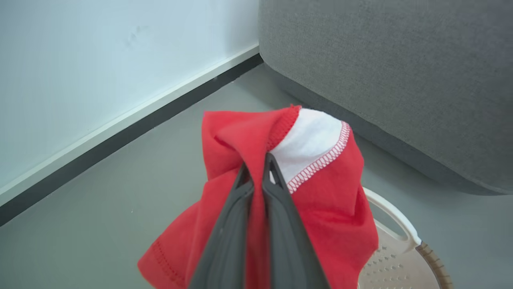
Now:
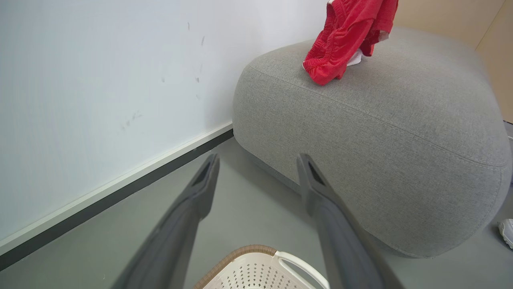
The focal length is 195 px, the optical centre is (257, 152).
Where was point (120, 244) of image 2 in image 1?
[144, 180]
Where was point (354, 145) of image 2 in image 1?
[448, 33]
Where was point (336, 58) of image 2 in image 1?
out of view
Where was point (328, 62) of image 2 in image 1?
out of view
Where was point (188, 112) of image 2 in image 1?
[204, 26]
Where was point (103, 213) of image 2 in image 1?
[122, 150]
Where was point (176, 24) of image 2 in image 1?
out of view
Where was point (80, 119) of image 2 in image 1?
[72, 27]
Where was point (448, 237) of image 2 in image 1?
out of view
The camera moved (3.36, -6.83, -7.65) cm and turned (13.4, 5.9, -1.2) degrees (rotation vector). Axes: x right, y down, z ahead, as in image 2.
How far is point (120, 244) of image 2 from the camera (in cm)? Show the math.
Same point in image 1: (144, 180)
Lens distortion: too large to triangulate
Depth by eye ≈ 43.3 cm
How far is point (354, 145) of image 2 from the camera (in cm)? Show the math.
Same point in image 1: (448, 33)
Lens distortion: too large to triangulate
Depth by eye ≈ 33.7 cm
